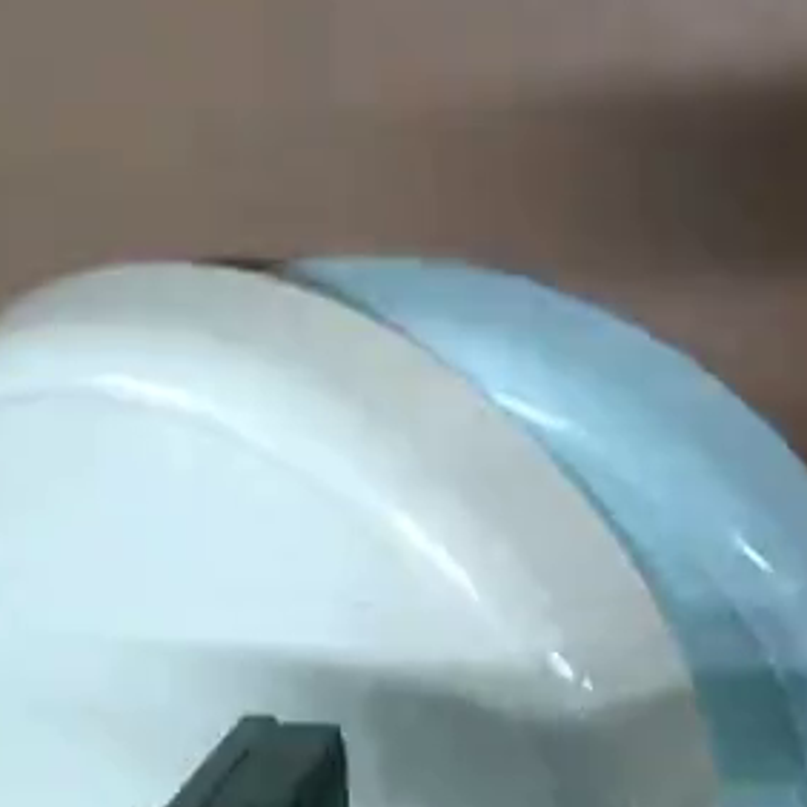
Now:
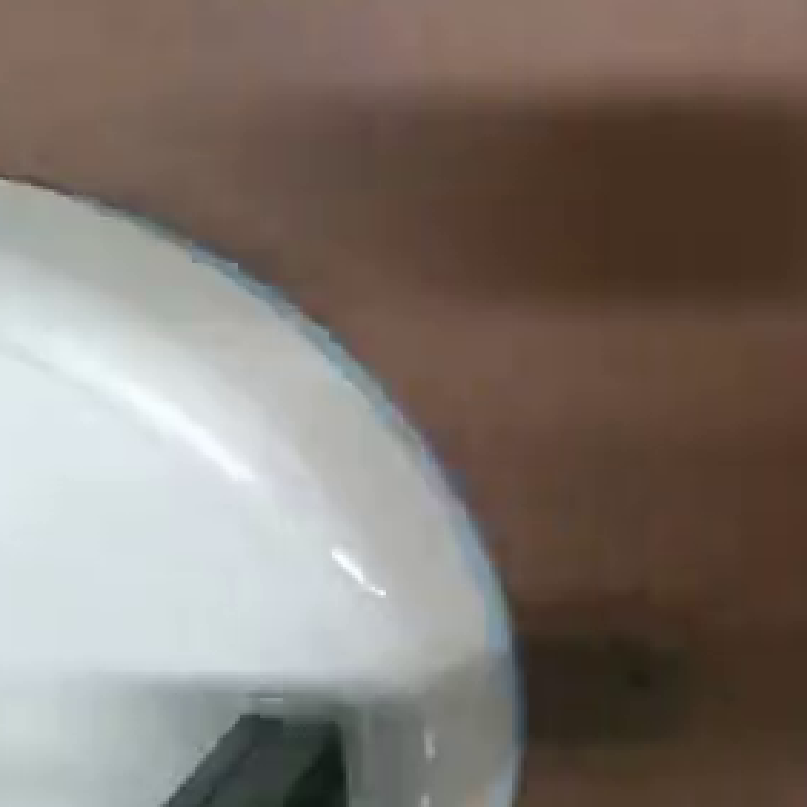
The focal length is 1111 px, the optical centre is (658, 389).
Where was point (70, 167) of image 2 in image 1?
[509, 257]
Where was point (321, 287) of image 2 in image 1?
[737, 361]
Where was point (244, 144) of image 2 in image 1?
[669, 231]
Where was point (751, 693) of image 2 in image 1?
out of view
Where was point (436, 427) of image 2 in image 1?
out of view
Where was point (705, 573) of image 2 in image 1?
out of view
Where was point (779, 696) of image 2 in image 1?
out of view
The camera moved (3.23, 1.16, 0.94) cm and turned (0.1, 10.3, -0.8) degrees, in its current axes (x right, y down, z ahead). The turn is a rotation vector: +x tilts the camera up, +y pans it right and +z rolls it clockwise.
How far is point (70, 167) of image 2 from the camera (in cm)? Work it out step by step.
Match in image 1: (509, 257)
Lens distortion: small
Corrected for the turn = (509, 257) rotated by (-0.1, -10.3, 0.8) degrees = (300, 250)
Shift in x = 300 − 70 = 230 px
Pixels from centre = 300 − 658 = -358 px
Depth = (focal length × move right − pixels from centre × move ahead) / shift = (1111 × 3.23 − (-358) × 0.94) / 230 = (3588.53 − (-336.52)) / 230 = 3925.05 / 230 = 17.1 cm
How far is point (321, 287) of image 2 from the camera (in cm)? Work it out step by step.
Match in image 1: (737, 361)
Lens distortion: small
Corrected for the turn = (737, 361) rotated by (-0.1, -10.3, 0.8) degrees = (537, 363)
Shift in x = 537 − 321 = 216 px
Pixels from centre = 537 − 658 = -121 px
Depth = (focal length × move right − pixels from centre × move ahead) / shift = (1111 × 3.23 − (-121) × 0.94) / 216 = (3588.53 − (-113.74)) / 216 = 3702.27 / 216 = 17.1 cm
